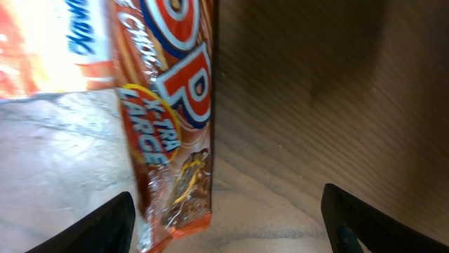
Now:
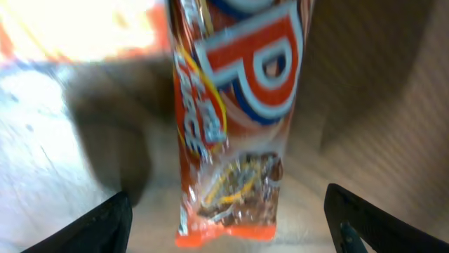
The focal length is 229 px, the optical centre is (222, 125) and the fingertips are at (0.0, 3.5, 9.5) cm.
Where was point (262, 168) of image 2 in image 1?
[201, 162]
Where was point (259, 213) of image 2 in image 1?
[200, 204]
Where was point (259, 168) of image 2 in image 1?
[200, 162]
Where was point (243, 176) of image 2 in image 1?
[190, 173]
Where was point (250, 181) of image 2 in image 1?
[193, 176]
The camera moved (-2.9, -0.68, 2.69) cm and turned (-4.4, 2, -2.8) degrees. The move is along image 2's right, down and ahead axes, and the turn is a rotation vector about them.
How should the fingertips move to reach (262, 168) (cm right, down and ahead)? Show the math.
Match in image 1: (201, 162)
Lens distortion: small
With the camera's turn undone = (201, 162) rotated by (4.4, -2, 2.8) degrees = (192, 143)
Disparity in x = 192 − 262 = -70 px
Pixels from centre = 192 − 222 = -30 px
Depth = (focal length × move right − pixels from centre × move ahead) ÷ disparity = (229 × (-2.9) − (-30) × 2.69) ÷ (-70) = (-664.1 − (-80.7)) ÷ (-70) = -583.4 ÷ (-70) = 8.3 cm
Right of the camera = (x − centre x) × depth ÷ focal length = (262 − 222) × 8.3 ÷ 229 = 1.4 cm
Down from the camera = (y − centre y) × depth ÷ focal length = (168 − 125) × 8.3 ÷ 229 = 1.6 cm
Offset = (right, down, depth) − fingertips = (1.4, 1.6, 8.3) − (0.0, 3.5, 9.5) = (1.4, -1.9, -1.2) cm
Would the fingertips close on that exact spot? no
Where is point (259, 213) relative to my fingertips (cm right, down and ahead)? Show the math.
Match in image 1: (200, 204)
Lens distortion: small
With the camera's turn undone = (200, 204) rotated by (4.4, -2, 2.8) degrees = (189, 184)
Disparity in x = 189 − 259 = -70 px
Pixels from centre = 189 − 222 = -33 px
Depth = (focal length × move right − pixels from centre × move ahead) ÷ disparity = (229 × (-2.9) − (-33) × 2.69) ÷ (-70) = (-664.1 − (-88.77)) ÷ (-70) = -575.33 ÷ (-70) = 8.2 cm
Right of the camera = (x − centre x) × depth ÷ focal length = (259 − 222) × 8.2 ÷ 229 = 1.3 cm
Down from the camera = (y − centre y) × depth ÷ focal length = (213 − 125) × 8.2 ÷ 229 = 3.2 cm
Offset = (right, down, depth) − fingertips = (1.3, 3.2, 8.2) − (0.0, 3.5, 9.5) = (1.3, -0.3, -1.3) cm
Would the fingertips close on that exact spot? yes
